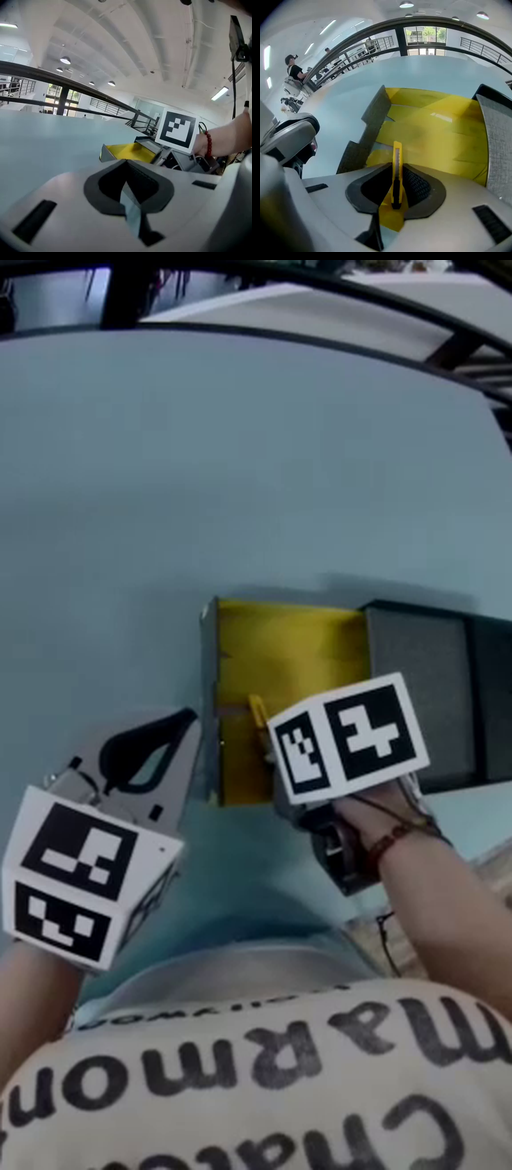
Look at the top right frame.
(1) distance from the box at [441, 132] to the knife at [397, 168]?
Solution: 9.5 centimeters
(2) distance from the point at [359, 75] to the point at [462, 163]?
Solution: 53.7 centimeters
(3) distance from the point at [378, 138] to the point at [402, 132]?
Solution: 4.8 centimeters
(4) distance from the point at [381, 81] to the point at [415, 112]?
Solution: 19.1 centimeters
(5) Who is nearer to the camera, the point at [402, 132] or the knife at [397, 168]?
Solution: the knife at [397, 168]
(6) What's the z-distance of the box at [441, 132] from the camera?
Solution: 10.8 centimeters
